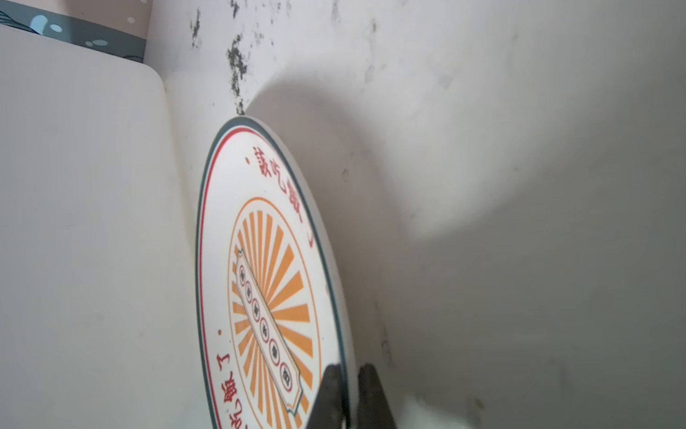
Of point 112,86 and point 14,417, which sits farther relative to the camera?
point 112,86

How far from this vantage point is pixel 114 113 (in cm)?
27.3

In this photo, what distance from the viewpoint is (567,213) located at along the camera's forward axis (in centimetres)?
6.2

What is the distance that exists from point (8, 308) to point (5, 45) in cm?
18.6

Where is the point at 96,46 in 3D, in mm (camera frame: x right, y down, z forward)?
(-318, -204, 403)

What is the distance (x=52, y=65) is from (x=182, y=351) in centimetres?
23.8

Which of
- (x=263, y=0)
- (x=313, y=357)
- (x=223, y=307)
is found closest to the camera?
(x=313, y=357)

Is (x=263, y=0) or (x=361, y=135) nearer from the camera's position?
(x=361, y=135)

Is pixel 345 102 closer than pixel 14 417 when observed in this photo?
Yes

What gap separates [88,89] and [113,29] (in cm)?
18.2

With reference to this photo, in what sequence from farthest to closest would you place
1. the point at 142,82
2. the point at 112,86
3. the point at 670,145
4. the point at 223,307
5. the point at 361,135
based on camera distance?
the point at 142,82, the point at 112,86, the point at 223,307, the point at 361,135, the point at 670,145

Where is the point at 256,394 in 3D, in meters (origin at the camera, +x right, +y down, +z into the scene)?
(-0.047, 0.091, 0.174)

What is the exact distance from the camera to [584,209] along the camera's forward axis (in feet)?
0.196

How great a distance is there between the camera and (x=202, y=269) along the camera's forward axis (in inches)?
8.61

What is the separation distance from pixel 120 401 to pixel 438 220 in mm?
232

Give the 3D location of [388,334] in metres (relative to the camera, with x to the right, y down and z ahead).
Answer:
(0.015, 0.037, 0.104)

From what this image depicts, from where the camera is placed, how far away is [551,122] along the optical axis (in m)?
0.063

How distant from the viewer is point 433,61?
82 mm

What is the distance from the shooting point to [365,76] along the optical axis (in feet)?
0.334

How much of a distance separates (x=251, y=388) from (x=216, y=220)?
9.3 cm

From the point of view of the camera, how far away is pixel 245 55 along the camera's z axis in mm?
174

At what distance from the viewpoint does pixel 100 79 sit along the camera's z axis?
27.6cm
